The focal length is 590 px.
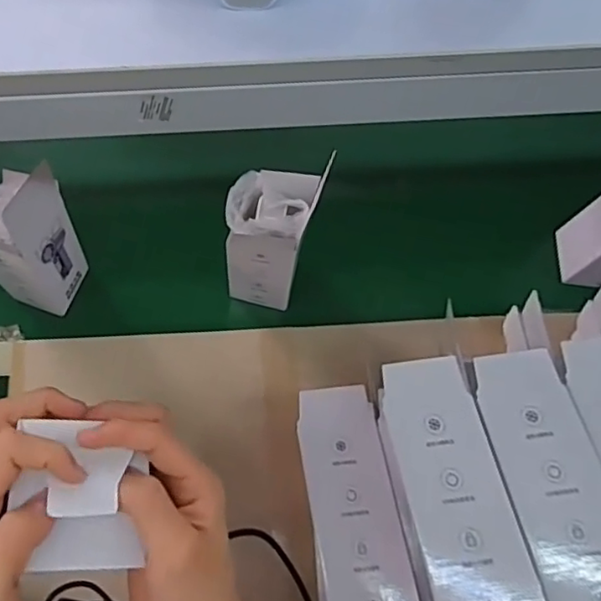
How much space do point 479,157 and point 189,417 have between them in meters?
0.558

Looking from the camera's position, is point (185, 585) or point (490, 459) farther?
point (490, 459)

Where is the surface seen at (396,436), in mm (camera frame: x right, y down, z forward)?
(69, 102, 499)

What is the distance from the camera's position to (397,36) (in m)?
0.303

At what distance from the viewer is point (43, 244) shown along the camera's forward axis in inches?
22.66

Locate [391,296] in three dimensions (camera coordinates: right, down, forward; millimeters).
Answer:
(143, -14, 1038)

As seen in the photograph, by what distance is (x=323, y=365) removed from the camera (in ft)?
2.315

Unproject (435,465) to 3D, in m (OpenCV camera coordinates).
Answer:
(0.094, 0.119, 0.486)

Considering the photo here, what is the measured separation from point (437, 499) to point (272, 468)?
0.216m

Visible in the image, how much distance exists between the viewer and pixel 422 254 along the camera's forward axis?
3.254 feet

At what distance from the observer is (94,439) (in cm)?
30.0

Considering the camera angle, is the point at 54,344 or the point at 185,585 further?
the point at 54,344

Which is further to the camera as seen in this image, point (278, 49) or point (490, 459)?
point (490, 459)

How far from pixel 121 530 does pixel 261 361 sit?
0.415m

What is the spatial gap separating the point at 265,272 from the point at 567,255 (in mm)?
386

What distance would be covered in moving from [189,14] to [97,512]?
0.258 metres

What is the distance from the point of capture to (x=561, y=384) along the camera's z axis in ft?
1.713

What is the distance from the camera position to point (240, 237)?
1.926ft

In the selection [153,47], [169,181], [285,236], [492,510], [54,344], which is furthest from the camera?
[169,181]

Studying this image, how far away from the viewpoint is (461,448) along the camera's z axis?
0.492m

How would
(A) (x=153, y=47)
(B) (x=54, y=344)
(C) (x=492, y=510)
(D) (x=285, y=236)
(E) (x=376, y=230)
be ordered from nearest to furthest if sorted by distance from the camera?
(A) (x=153, y=47), (C) (x=492, y=510), (D) (x=285, y=236), (B) (x=54, y=344), (E) (x=376, y=230)

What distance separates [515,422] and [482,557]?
0.102m

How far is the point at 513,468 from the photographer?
0.492 metres
